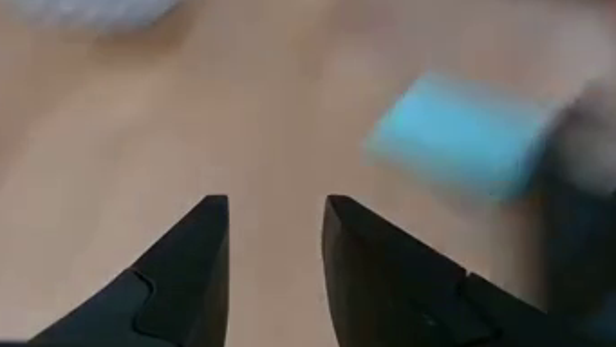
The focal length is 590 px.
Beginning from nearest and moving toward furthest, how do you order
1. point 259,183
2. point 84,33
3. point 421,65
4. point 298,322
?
1. point 298,322
2. point 259,183
3. point 84,33
4. point 421,65

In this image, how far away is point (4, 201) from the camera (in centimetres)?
23.4

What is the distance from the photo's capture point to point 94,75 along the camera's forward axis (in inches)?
12.08

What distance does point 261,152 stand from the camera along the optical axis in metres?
0.301

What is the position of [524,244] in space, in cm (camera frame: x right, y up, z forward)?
(10.3, -3.4, 30.9)

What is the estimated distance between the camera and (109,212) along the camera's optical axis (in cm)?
24.7

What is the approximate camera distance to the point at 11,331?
19.8 centimetres

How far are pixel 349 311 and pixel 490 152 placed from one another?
0.267 metres

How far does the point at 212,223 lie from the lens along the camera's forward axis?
3.56 inches

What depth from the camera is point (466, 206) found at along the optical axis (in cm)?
31.6

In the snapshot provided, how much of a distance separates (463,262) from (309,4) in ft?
0.734

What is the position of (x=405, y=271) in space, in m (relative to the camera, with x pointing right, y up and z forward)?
(0.012, -0.012, 0.078)

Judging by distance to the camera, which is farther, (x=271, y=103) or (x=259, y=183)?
(x=271, y=103)

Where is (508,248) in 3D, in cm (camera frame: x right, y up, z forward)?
(9.3, -3.5, 30.3)

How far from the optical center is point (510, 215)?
1.049 ft

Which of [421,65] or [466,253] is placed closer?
[466,253]

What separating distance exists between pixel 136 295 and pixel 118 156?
0.217 meters

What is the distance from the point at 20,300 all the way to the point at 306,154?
158mm

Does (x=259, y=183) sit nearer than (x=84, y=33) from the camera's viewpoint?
Yes

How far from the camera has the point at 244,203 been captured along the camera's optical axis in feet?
0.899

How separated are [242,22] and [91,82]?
0.123 meters

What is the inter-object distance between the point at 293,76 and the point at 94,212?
158 mm

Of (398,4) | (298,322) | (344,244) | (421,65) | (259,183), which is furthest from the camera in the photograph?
(398,4)
